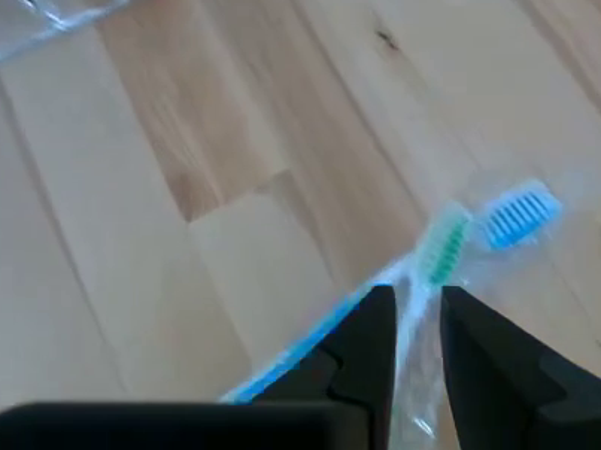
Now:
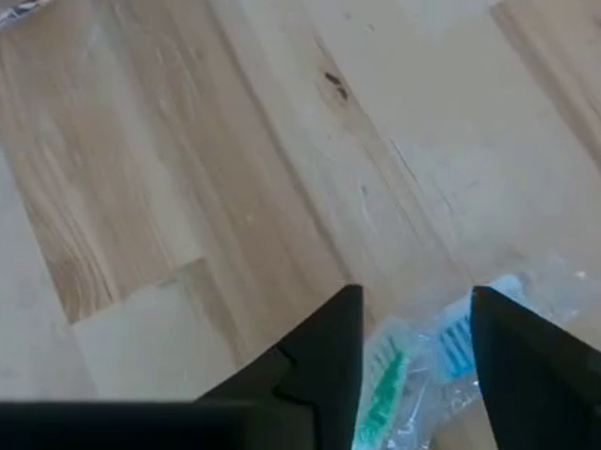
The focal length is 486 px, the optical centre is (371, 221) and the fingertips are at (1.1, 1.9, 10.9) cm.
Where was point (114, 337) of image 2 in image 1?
[221, 231]
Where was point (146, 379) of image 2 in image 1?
[250, 269]
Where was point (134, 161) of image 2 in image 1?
[232, 101]
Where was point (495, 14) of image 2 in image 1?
out of view
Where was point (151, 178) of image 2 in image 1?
[246, 113]
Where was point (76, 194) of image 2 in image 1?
[187, 126]
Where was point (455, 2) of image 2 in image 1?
out of view
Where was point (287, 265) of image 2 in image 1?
[354, 175]
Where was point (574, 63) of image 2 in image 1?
[568, 22]
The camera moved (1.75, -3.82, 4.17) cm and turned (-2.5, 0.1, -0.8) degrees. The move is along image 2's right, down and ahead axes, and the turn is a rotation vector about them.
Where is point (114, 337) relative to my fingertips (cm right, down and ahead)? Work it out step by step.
In image 1: (221, 231)
Lens distortion: small
Corrected for the turn = (221, 231) rotated by (2.5, -0.1, 0.8) degrees = (220, 208)
Disparity in y = 208 - 337 = -129 px
Pixels from centre = 208 - 221 = -13 px
Depth = (focal length × move down - pixels from centre × move ahead) / disparity = (486 × (-3.82) - (-13) × 4.17) / (-129) = (-1856.52 - (-54.21)) / (-129) = -1802.31 / (-129) = 14.0 cm
Right of the camera = (x - centre x) × depth / focal length = (114 - 371) × 14.0 / 486 = -7.4 cm
Down from the camera = (y - centre y) × depth / focal length = (337 - 221) × 14.0 / 486 = 3.3 cm
From the fingertips = (right, down, depth) - fingertips = (-7.4, 3.3, 14.0) - (1.1, 1.9, 10.9) = (-8.5, 1.4, 3.1) cm
Is that point where the fingertips would close? no
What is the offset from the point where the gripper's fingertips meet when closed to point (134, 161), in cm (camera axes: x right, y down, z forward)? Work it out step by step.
In image 1: (232, 101)
Lens distortion: small
Corrected for the turn = (232, 101) rotated by (2.5, -0.1, 0.8) degrees = (231, 76)
Disparity in x = 231 - 134 = 97 px
Pixels from centre = 231 - 371 = -140 px
Depth = (focal length × move right - pixels from centre × move ahead) / disparity = (486 × 1.75 - (-140) × 4.17) / 97 = (850.5 - (-583.8)) / 97 = 1434.3 / 97 = 14.8 cm
Right of the camera = (x - centre x) × depth / focal length = (134 - 371) × 14.8 / 486 = -7.2 cm
Down from the camera = (y - centre y) × depth / focal length = (161 - 221) × 14.8 / 486 = -1.8 cm
From the fingertips = (right, down, depth) - fingertips = (-7.2, -1.8, 14.8) - (1.1, 1.9, 10.9) = (-8.3, -3.7, 3.9) cm
Is that point where the fingertips would close? no
